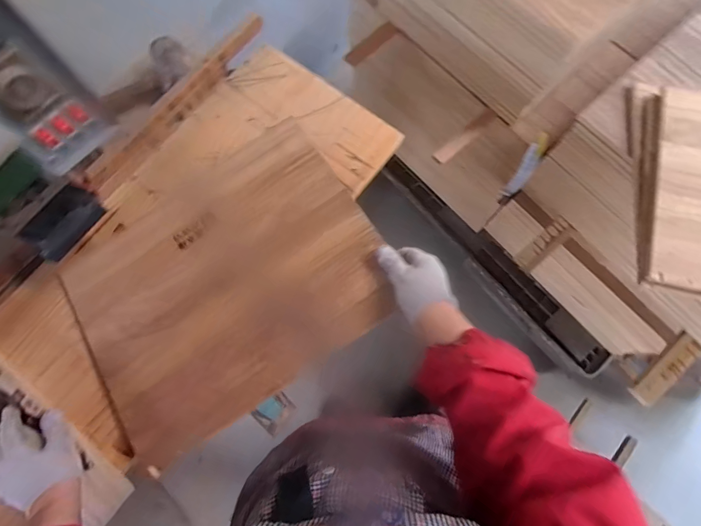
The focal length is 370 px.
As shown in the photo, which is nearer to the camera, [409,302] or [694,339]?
[409,302]

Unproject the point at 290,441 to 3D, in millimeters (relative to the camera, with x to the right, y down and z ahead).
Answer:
(-119, 352, 731)

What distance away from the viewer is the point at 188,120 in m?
0.638

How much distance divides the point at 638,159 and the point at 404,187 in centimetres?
74.3

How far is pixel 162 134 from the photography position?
62.6 centimetres

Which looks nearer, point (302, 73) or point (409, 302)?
point (409, 302)

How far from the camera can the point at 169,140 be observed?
0.629 m

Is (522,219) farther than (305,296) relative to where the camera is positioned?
Yes

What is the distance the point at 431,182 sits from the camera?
4.093 ft

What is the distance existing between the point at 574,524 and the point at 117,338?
0.560 m

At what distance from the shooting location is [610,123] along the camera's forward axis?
0.642m

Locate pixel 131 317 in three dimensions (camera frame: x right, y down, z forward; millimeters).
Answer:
(-315, 78, 533)

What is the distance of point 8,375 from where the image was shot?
53.3 centimetres

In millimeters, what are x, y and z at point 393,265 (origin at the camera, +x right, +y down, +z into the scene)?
(54, 3, 471)

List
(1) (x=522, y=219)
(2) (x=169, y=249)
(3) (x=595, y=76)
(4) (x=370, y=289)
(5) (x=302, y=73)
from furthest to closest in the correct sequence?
1. (1) (x=522, y=219)
2. (3) (x=595, y=76)
3. (5) (x=302, y=73)
4. (2) (x=169, y=249)
5. (4) (x=370, y=289)

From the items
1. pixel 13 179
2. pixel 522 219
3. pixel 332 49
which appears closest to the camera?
pixel 13 179

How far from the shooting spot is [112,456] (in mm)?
510

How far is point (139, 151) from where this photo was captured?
0.616 meters

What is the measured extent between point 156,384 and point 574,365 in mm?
1172

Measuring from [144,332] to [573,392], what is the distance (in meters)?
1.266

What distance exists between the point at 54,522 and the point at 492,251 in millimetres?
1184

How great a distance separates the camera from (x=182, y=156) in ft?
2.039

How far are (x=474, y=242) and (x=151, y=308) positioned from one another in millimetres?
1007
